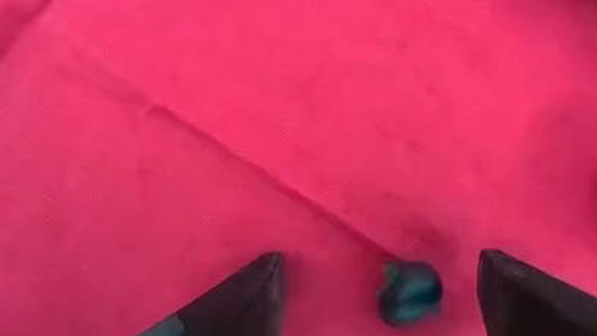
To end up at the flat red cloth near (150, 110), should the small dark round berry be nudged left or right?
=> left
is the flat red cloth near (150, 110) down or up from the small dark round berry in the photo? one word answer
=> up
